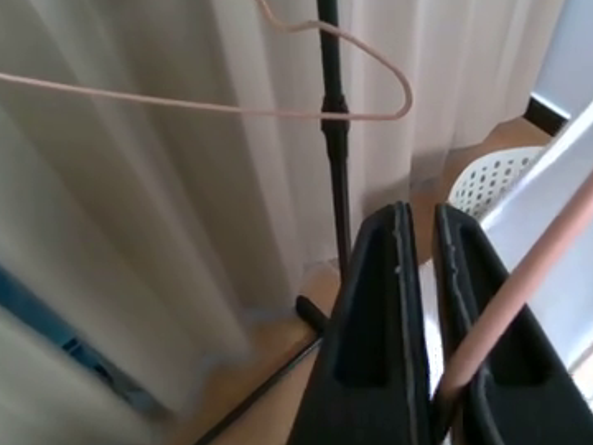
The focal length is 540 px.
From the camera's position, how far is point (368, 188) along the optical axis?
1164 mm

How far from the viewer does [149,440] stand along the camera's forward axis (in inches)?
48.81

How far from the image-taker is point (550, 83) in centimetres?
153.6

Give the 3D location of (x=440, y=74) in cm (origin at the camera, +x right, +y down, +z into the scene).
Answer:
(28.7, -29.3, 104.4)

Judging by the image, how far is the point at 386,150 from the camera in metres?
1.082

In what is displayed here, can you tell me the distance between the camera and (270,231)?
3.453 feet

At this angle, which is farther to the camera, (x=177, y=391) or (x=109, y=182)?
(x=177, y=391)

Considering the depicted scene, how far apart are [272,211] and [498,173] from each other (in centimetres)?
57.2

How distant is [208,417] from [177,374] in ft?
0.553

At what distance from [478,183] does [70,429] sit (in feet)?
3.324

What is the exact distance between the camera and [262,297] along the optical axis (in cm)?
126.1

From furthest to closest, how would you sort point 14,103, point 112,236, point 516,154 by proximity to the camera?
point 516,154 > point 112,236 > point 14,103

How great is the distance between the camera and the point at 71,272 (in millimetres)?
818

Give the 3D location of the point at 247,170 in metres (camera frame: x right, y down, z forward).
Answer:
(-0.076, -0.085, 0.913)

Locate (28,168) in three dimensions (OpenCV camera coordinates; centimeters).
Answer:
(-31.7, -6.3, 70.1)

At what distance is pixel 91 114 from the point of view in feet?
2.255

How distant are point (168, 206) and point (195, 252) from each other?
131 millimetres

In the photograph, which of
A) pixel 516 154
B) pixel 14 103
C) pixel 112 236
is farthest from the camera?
pixel 516 154

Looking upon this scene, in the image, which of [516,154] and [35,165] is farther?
[516,154]

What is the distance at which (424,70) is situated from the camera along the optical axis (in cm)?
100.9

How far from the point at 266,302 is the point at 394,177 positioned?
1.406ft

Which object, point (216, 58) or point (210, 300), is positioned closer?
point (216, 58)

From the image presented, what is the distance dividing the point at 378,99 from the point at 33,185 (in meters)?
0.567
